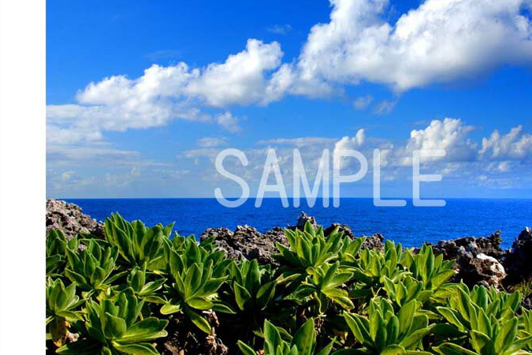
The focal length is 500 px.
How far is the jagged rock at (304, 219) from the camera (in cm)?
563.3
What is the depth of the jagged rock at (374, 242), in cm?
566.8
